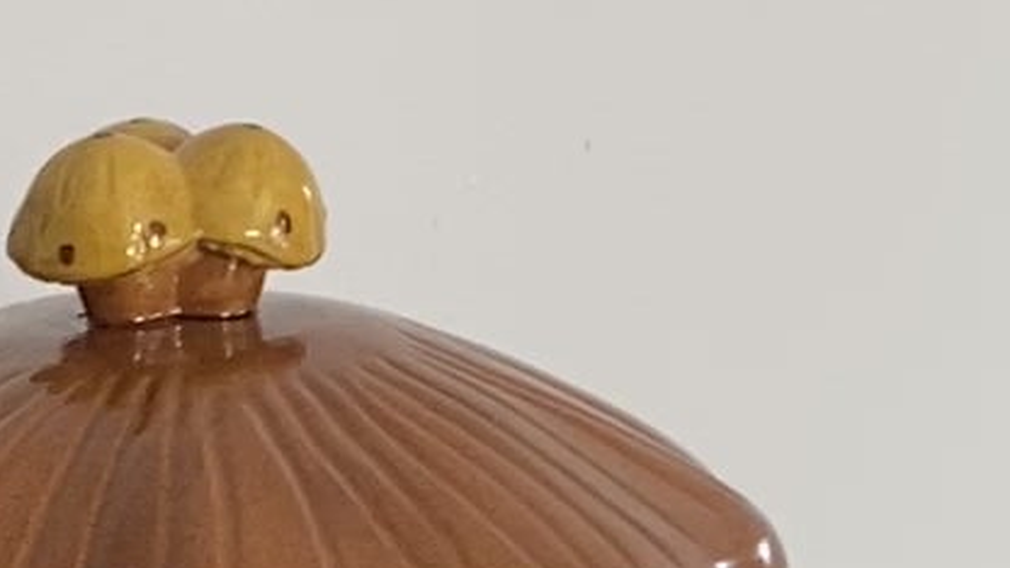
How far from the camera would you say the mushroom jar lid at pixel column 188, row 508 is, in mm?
827 mm

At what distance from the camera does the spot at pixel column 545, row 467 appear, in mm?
849 mm

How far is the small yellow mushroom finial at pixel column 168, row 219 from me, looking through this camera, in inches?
34.0 in

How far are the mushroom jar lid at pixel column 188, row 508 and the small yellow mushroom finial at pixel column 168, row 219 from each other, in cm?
6.0 cm

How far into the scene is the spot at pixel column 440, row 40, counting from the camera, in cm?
114.2 cm

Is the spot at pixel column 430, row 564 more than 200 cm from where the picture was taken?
nope

